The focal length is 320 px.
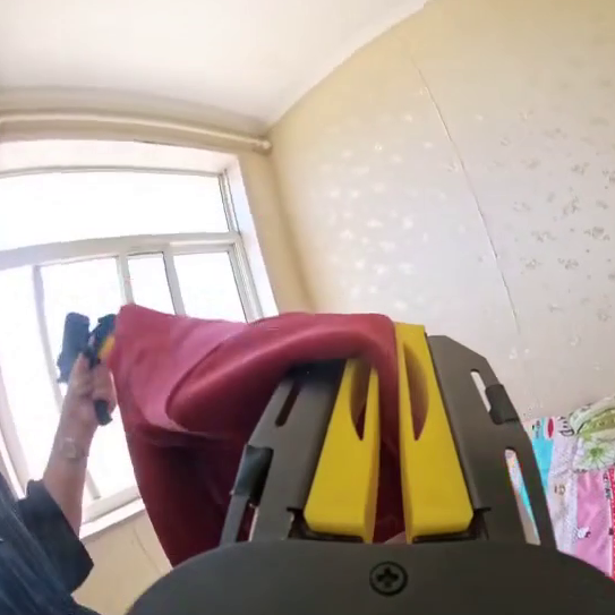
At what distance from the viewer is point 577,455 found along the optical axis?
35.69 inches

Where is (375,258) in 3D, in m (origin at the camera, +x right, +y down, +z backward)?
(0.433, -0.320, -2.027)

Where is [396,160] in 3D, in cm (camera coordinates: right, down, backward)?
(51.1, -91.8, -180.3)

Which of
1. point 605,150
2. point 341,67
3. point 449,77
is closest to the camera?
point 605,150

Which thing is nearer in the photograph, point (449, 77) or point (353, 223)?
point (449, 77)

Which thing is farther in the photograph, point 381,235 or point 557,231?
point 381,235

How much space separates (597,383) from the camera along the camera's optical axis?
109.4 centimetres

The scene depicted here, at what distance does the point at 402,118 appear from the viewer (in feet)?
5.663

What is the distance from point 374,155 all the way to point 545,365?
163.9cm

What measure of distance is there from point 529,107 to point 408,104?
739mm

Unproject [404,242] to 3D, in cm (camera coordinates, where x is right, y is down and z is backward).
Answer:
(57.8, -40.0, -185.1)

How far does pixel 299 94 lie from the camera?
7.835 feet

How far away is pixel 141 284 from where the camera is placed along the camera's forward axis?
2.170 m

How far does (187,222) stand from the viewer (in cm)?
258.4

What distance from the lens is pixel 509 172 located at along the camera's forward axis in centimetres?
132.2

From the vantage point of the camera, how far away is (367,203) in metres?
2.014

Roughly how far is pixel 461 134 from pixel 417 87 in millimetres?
452

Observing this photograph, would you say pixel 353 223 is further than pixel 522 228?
Yes

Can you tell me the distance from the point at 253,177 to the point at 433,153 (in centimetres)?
160.8

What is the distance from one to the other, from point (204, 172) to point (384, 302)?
2.070 meters

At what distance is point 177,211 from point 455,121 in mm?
2185

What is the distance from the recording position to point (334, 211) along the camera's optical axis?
88.18 inches

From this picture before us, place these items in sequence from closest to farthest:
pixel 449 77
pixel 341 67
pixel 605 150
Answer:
1. pixel 605 150
2. pixel 449 77
3. pixel 341 67
